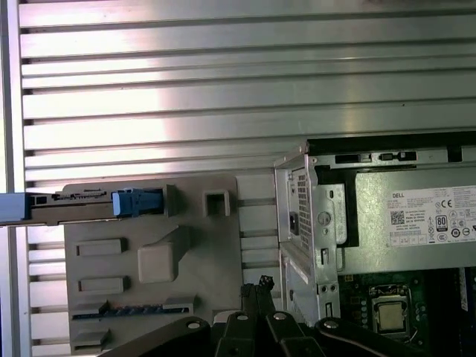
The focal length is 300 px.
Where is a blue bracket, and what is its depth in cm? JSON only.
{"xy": [131, 202], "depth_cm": 22.7}
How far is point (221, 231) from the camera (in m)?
0.369
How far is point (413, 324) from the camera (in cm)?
35.8
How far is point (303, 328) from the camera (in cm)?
11.6
